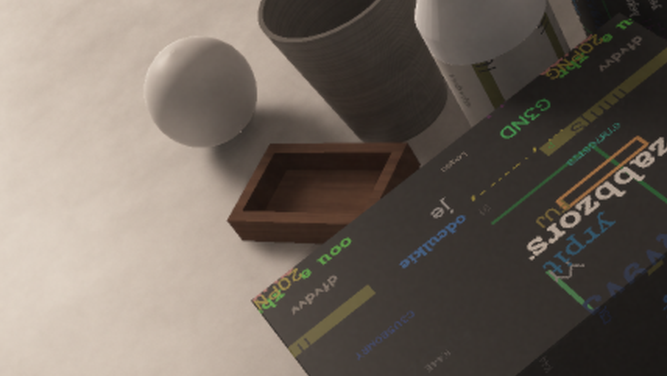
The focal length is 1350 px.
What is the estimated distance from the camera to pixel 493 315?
548 millimetres

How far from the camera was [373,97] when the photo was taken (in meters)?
0.73

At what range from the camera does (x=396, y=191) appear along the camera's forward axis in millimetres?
627

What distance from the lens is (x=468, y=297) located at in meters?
0.56

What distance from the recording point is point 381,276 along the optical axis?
0.59 m

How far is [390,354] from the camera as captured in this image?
559 mm

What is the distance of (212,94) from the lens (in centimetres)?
79.4
